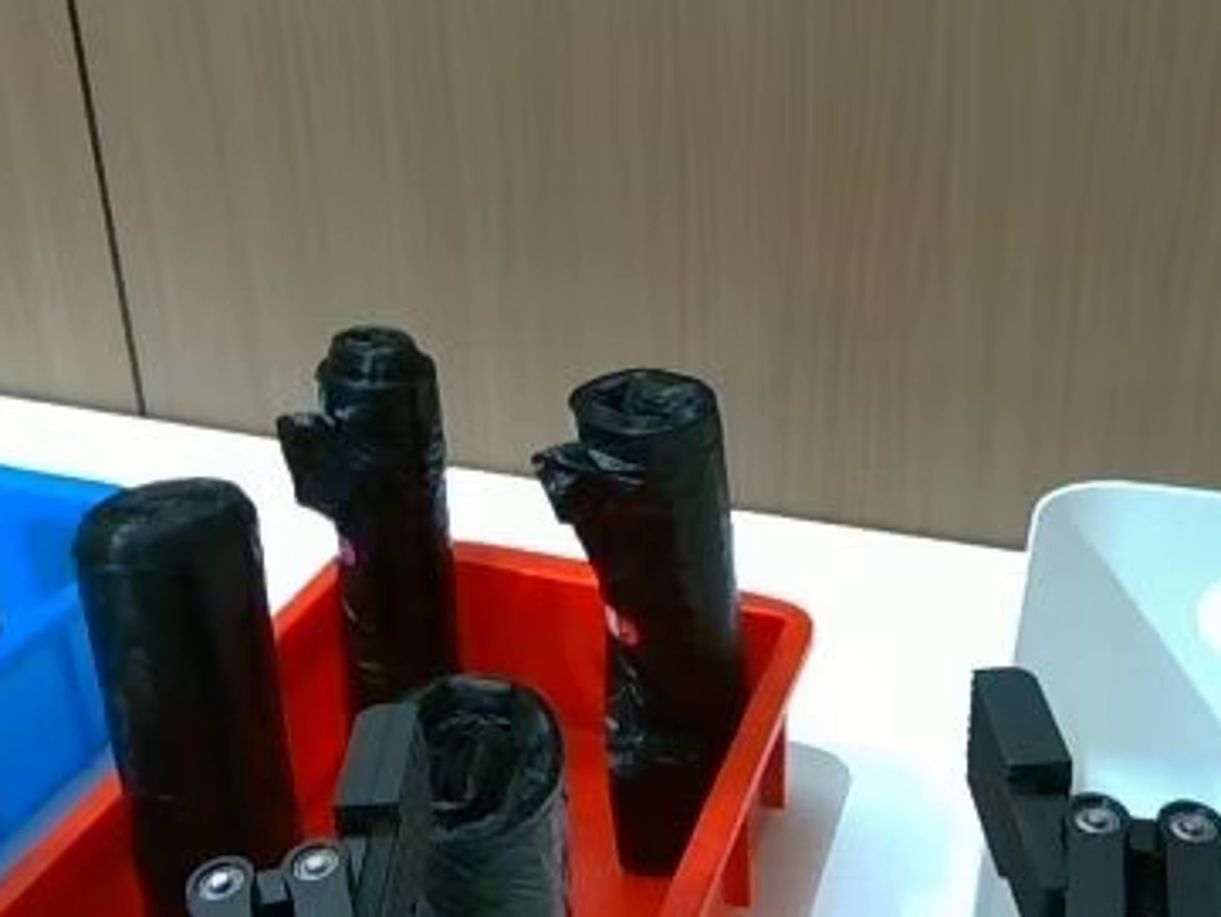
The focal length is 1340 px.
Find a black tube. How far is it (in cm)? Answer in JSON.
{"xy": [174, 587], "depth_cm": 32.6}
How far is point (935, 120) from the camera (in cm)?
56.7
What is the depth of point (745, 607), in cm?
46.0
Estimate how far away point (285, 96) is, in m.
0.660
